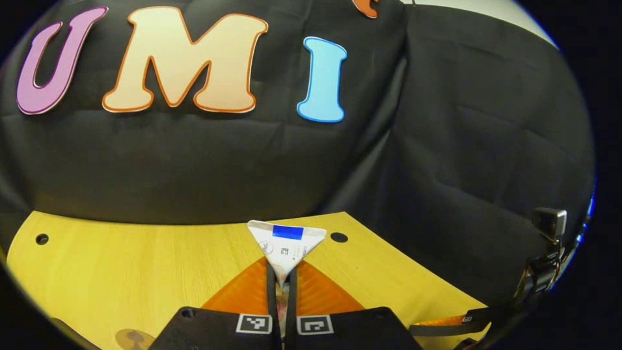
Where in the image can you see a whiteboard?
I'd need a view that shows the whiteboard, and this one doesn't.

